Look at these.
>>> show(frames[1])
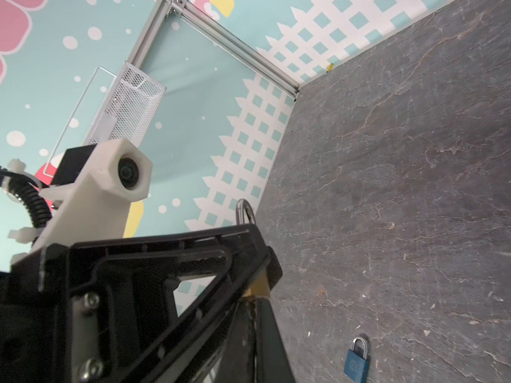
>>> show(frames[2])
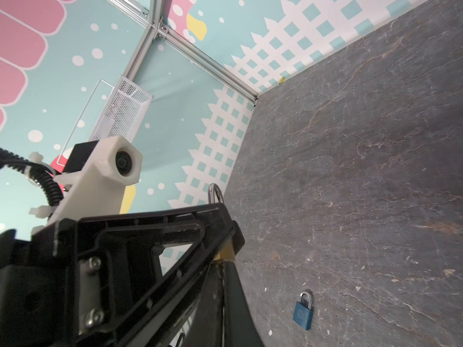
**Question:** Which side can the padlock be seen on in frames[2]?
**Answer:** right

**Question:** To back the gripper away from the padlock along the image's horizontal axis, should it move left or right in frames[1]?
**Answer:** left

